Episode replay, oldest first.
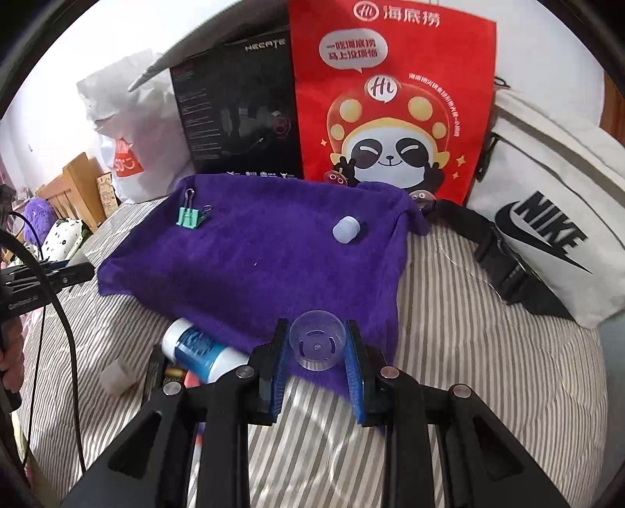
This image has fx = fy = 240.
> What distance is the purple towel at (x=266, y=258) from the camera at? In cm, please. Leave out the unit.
24.9
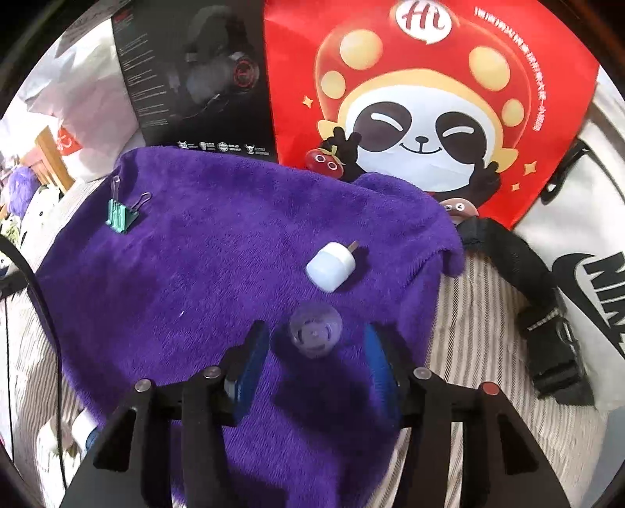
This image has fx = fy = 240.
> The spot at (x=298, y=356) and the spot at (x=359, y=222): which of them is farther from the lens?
spot at (x=359, y=222)
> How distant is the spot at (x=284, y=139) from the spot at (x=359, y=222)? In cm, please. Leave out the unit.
9.6
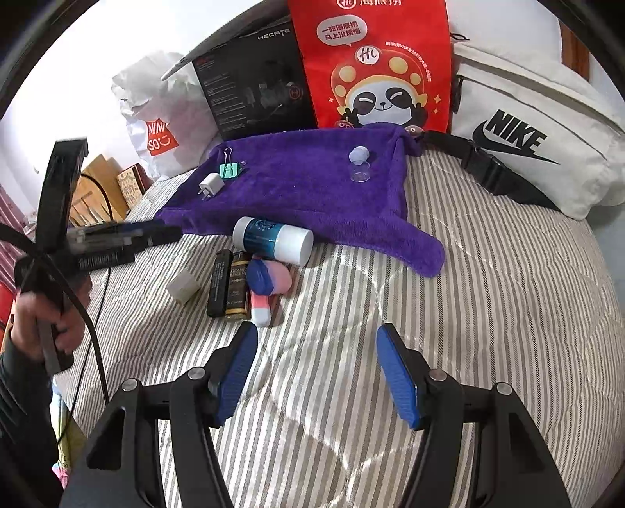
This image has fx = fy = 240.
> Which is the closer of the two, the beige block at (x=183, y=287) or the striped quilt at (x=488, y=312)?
striped quilt
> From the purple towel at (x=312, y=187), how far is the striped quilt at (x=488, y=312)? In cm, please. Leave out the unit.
24.9
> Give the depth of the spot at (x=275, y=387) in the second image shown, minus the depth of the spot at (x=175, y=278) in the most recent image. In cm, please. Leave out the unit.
-10.9
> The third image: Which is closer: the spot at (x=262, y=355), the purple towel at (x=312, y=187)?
spot at (x=262, y=355)
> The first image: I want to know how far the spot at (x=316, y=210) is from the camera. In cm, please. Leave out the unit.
28.9
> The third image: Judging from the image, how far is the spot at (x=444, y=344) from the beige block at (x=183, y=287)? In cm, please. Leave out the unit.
25.1
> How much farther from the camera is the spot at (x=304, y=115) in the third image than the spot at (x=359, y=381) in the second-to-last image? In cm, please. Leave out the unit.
25.1
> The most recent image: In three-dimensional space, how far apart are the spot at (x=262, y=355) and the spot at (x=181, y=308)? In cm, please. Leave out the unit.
11.8
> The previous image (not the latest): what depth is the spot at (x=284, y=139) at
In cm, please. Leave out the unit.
17.8
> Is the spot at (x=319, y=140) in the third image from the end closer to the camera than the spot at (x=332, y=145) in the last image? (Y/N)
Y.
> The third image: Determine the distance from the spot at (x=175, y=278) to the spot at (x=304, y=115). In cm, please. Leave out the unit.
34.2
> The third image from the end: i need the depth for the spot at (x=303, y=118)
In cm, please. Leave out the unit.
25.7
